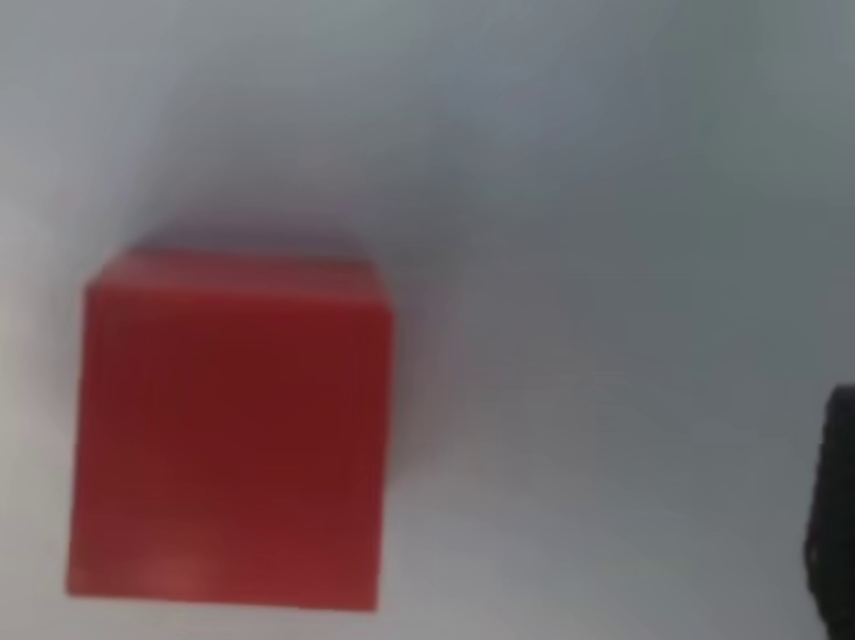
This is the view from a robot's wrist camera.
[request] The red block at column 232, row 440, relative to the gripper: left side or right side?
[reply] Left.
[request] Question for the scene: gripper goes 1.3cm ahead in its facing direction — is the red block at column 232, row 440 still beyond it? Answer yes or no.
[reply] Yes.
